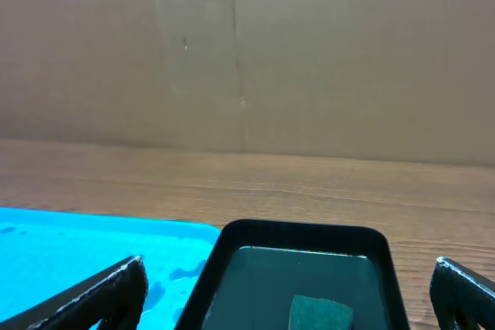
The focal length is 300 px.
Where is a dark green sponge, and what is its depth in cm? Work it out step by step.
Pixel: (319, 311)
Edge pixels: (290, 312), (352, 312)
Size in pixels = 352 - 290 = 62 px
Real size ~ 5.4 cm
Distance = focal length * real size / size in pixels = 300 * 5.4 / 62 = 26.1 cm
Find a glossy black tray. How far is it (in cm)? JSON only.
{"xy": [299, 233], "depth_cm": 35.8}
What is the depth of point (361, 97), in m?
0.570
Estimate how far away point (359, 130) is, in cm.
60.1
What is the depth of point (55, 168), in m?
0.589
